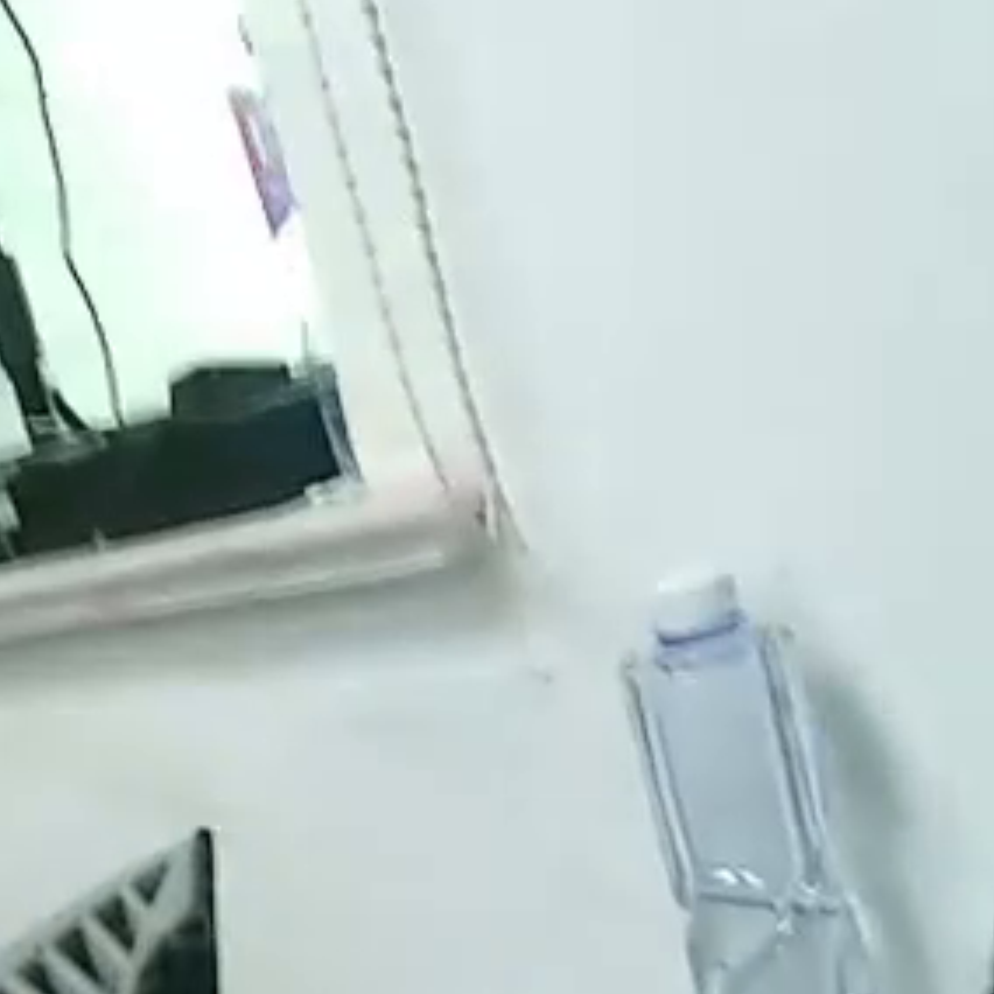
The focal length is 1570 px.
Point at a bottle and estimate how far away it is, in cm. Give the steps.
Position in the image: (771, 922)
Edges: (679, 905), (839, 868)
Size in pixels = √((839 − 679)² + (905 − 868)²) = 164 px
Real size ≈ 5.6 cm
Distance from the camera = focal length × real size / size in pixels = 1570 × 5.6 / 164 = 53.6 cm
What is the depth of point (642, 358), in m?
0.593
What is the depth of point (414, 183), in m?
0.633
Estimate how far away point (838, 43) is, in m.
0.522
